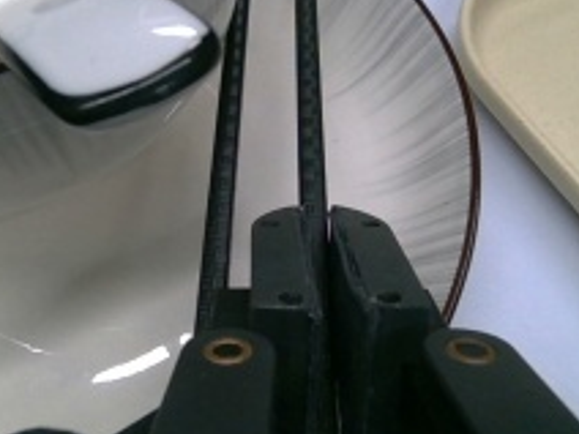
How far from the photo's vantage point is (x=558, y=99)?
16.4 cm

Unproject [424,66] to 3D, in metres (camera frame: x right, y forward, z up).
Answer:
(0.031, 0.137, 0.034)

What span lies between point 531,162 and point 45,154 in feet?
0.39

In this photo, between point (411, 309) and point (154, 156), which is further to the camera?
point (154, 156)

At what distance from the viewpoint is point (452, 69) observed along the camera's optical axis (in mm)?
131

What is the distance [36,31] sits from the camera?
0.06 metres

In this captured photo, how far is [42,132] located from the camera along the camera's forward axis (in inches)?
3.46

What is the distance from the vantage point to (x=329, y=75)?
6.10 inches

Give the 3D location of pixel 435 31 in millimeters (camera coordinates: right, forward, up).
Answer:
(33, 137, 42)

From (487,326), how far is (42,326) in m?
0.10

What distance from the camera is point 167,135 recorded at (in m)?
0.15

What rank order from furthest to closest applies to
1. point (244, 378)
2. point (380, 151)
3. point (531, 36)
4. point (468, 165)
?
point (531, 36), point (380, 151), point (468, 165), point (244, 378)

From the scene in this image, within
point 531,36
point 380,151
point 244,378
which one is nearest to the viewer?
point 244,378

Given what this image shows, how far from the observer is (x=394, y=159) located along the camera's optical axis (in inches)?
5.43

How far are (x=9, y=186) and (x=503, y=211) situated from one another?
0.11 metres

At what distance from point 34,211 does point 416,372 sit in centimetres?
10.2

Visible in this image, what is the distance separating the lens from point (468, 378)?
0.07 m

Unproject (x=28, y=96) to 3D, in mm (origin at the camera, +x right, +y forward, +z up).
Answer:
(-37, 81, 17)

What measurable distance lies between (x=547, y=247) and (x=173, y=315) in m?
0.09

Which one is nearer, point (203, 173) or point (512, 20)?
point (203, 173)

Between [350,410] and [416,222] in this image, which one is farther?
[416,222]

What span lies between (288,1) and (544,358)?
0.358 ft

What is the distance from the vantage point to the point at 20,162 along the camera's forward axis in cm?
9.2
